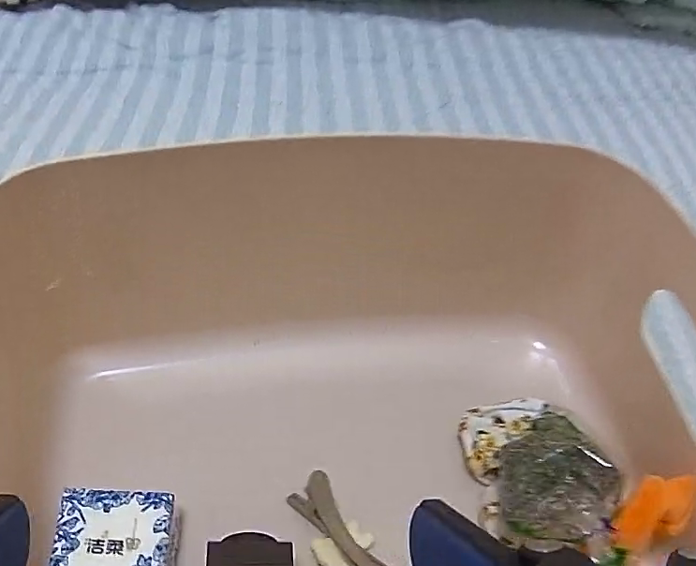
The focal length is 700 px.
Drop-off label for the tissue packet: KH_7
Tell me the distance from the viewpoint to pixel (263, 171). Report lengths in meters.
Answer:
0.28
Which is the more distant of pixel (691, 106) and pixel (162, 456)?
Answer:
pixel (691, 106)
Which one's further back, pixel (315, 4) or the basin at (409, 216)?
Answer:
pixel (315, 4)
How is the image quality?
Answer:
Rather soft, with some glare
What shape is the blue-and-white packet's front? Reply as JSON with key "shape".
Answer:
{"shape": "rectangular"}
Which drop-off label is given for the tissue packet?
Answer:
The tissue packet's drop-off label is KH_7.
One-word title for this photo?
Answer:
Tub
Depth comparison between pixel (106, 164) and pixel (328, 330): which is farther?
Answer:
pixel (328, 330)
